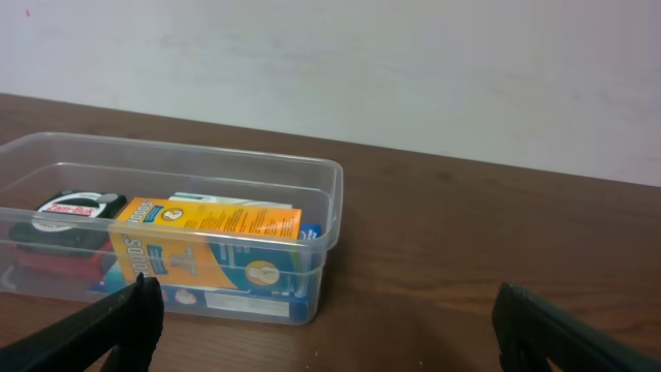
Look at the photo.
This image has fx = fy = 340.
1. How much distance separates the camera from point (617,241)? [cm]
Approx. 42.0 centimetres.
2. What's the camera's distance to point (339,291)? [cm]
Approx. 31.7 centimetres.
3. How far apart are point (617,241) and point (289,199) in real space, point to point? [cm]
Approx. 41.6 centimetres.
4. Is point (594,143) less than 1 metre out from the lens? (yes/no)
Yes.
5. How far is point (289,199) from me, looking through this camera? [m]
Approx. 0.345 metres.
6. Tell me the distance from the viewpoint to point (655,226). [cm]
Approx. 45.5 centimetres.
